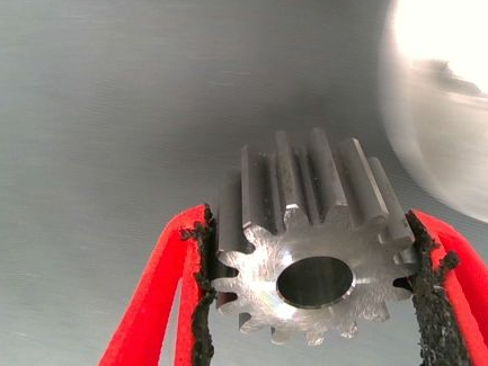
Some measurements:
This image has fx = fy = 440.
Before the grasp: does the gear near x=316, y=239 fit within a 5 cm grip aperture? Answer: yep
